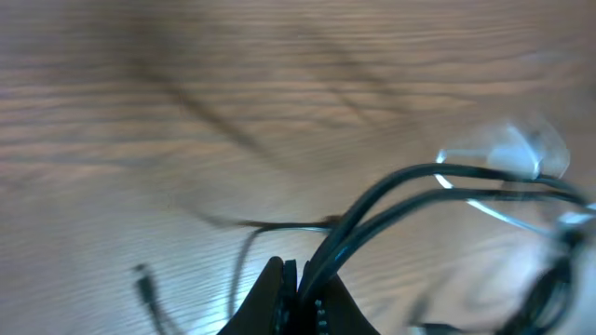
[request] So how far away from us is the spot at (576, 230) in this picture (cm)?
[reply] The distance between the lens and the spot at (576, 230) is 41.2 cm.
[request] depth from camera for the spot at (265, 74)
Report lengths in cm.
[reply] The spot at (265, 74) sits 27.5 cm from the camera.
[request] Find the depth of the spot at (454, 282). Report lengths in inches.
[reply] The spot at (454, 282) has a depth from the camera of 13.3 in.
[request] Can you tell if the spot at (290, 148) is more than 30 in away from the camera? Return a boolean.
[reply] false
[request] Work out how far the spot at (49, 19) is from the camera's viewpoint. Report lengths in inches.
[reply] The spot at (49, 19) sits 8.7 in from the camera.
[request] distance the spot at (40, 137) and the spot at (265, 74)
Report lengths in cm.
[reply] The vector from the spot at (40, 137) to the spot at (265, 74) has a length of 17.8 cm.
